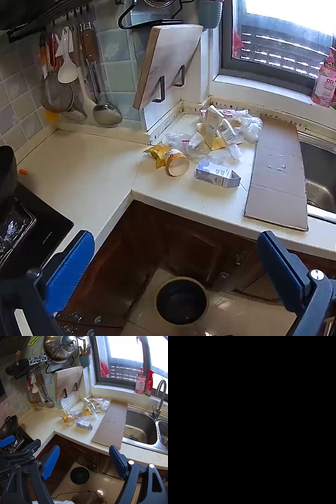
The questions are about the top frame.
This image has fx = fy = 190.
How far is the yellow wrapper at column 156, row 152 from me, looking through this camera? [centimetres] 52.7 centimetres
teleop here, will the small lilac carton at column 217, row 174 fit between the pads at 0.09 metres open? yes
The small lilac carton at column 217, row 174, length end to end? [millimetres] 113 millimetres
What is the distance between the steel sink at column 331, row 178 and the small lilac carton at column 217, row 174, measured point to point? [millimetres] 603 millimetres
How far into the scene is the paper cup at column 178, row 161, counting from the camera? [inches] 19.3 inches
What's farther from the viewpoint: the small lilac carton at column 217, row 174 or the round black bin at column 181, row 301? the round black bin
